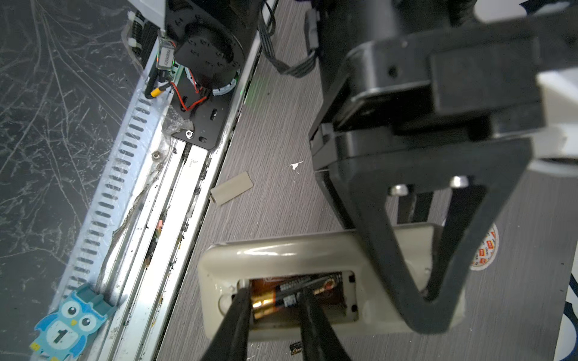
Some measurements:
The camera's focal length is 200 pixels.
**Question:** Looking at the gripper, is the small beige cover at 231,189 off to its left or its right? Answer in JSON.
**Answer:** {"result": "left"}

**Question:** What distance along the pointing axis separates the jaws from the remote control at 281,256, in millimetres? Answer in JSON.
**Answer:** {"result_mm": 12}

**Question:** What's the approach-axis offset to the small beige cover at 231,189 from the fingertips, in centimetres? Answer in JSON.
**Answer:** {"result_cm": 19.0}

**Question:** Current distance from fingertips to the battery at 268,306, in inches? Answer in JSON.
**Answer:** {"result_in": 0.3}

